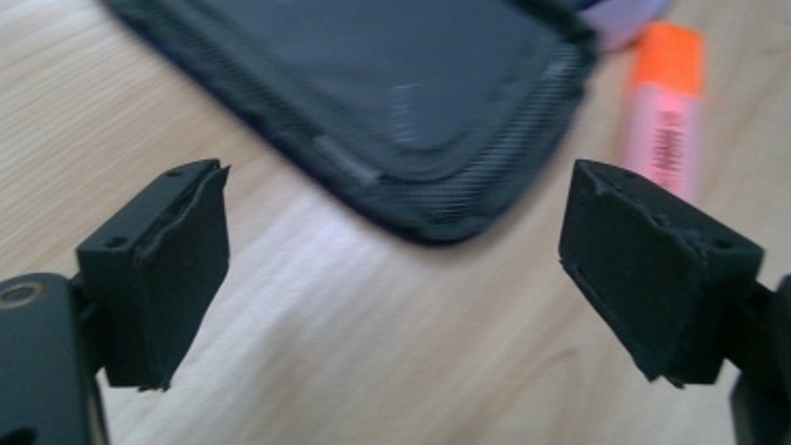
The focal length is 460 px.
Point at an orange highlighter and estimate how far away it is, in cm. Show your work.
Position in the image: (668, 78)
Edges: (632, 111), (697, 114)
Apparent span = sqrt((697 - 632)**2 + (114 - 111)**2) = 65 px
Physical span ~ 2.6 cm
Distance from the camera = focal length * physical span / apparent span = 460 * 2.6 / 65 = 18.4 cm
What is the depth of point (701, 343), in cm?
7.0
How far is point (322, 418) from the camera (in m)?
0.129
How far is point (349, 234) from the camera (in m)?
0.155
